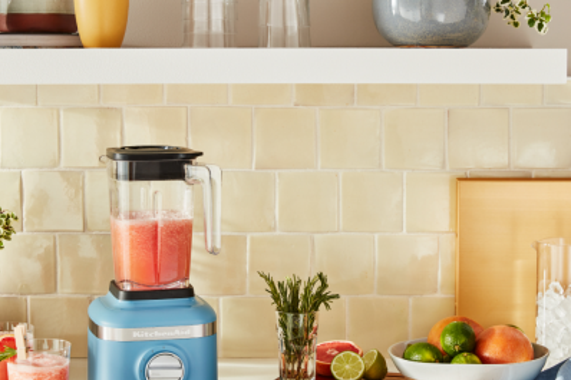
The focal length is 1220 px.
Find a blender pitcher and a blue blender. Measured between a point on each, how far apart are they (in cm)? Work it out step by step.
Blender pitcher: pixel (158, 214), depth ≈ 181.7 cm
Blue blender: pixel (154, 290), depth ≈ 177.1 cm
Gap in the image plane ≈ 11.1 cm
Depth gap = 181.7 - 177.1 = 4.6 cm
Straight-line distance = sqrt(gap in the image plane^2 + depth gap^2) = sqrt(11.1^2 + 4.6^2) = 12.0 cm
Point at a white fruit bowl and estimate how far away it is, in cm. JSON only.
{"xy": [468, 373], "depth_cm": 174.9}
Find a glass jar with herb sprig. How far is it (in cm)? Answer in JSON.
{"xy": [299, 323], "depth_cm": 184.7}
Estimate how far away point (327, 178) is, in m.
2.052
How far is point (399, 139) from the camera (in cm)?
204.0
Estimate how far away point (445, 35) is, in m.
1.780
